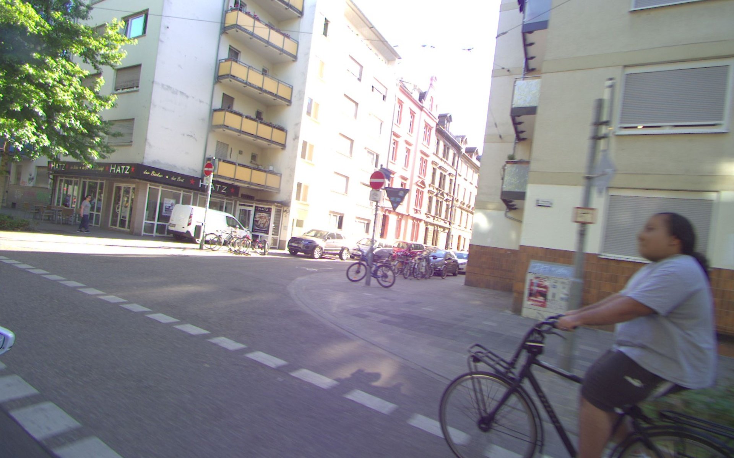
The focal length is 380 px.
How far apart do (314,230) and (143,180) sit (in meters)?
9.01

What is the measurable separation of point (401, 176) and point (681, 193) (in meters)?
28.9

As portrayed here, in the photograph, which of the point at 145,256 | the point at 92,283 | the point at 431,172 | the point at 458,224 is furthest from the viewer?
the point at 458,224

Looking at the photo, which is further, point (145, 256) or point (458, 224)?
point (458, 224)

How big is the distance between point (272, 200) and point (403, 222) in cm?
1663

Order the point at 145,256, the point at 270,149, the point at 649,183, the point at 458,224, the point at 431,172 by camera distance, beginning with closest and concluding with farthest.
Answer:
the point at 649,183 → the point at 145,256 → the point at 270,149 → the point at 431,172 → the point at 458,224

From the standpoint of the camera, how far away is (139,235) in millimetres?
18853

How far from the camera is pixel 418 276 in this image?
52.9 ft

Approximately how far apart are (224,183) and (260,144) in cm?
335

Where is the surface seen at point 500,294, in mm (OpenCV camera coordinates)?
(4819, 1945, 13772)

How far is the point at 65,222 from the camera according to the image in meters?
20.8

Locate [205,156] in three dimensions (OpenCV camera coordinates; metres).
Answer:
(-9.28, -4.56, 21.51)

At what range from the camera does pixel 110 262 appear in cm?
978

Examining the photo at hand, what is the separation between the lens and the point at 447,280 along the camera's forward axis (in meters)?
17.3

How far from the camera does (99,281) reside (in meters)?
7.18

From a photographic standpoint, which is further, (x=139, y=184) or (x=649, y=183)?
(x=139, y=184)

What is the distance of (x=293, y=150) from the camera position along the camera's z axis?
934 inches

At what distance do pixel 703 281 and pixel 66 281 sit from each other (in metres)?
8.82

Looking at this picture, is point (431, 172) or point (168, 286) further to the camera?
point (431, 172)

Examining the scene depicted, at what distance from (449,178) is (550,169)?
39.5 m

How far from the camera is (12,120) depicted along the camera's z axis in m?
14.0

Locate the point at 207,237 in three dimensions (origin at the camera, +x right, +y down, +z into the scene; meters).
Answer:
(-8.34, -0.06, 19.49)

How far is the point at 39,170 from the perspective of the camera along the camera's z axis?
992 inches
